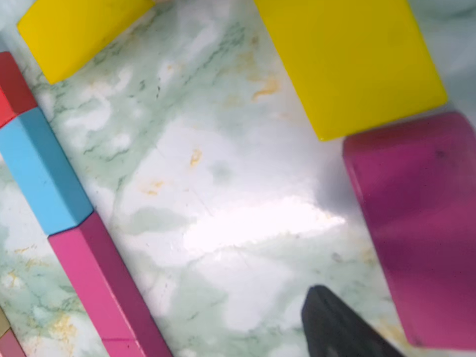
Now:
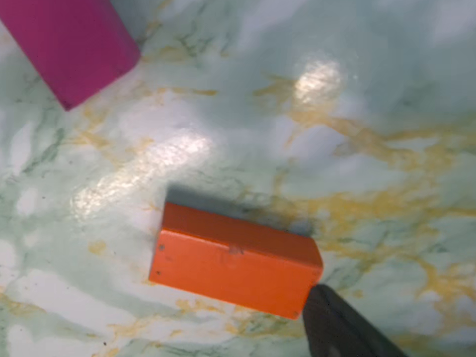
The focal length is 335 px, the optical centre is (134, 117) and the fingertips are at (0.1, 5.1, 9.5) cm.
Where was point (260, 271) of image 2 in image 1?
out of view
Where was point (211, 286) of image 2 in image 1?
out of view
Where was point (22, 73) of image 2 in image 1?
[331, 252]
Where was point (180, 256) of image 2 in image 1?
out of view
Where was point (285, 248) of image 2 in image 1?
out of view
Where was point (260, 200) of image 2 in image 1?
out of view
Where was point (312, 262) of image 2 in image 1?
out of view
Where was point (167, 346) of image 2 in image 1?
out of view
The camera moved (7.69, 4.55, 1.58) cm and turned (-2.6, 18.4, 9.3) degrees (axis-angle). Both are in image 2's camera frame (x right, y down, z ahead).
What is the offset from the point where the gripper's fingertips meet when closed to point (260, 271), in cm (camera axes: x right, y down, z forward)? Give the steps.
In image 1: out of view, so can't triangulate
Estimated depth ≈ 12.4 cm
Right of the camera ≈ 4.6 cm
Down from the camera ≈ 5.3 cm
Offset = (right, down, depth) - fingertips = (4.6, 5.3, 12.4) - (0.1, 5.1, 9.5) = (4.5, 0.2, 2.9) cm
Between the fingers? no
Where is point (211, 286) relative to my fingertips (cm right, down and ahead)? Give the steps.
In image 1: out of view, so can't triangulate
Estimated depth ≈ 13.1 cm
Right of the camera ≈ 3.0 cm
Down from the camera ≈ 6.2 cm
Offset = (right, down, depth) - fingertips = (3.0, 6.2, 13.1) - (0.1, 5.1, 9.5) = (2.9, 1.1, 3.6) cm
Between the fingers? no
